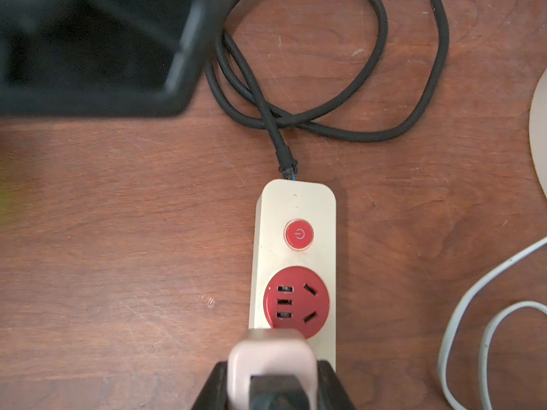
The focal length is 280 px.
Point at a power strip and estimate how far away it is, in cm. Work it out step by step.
Position in the image: (294, 249)
Edges: (252, 273), (335, 273)
Size in pixels = 335 - 252 = 83 px
Real size: about 4.7 cm
Distance from the camera = focal length * real size / size in pixels = 280 * 4.7 / 83 = 15.9 cm
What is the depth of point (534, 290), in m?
0.19
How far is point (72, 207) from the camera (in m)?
0.18
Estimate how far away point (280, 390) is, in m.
0.06
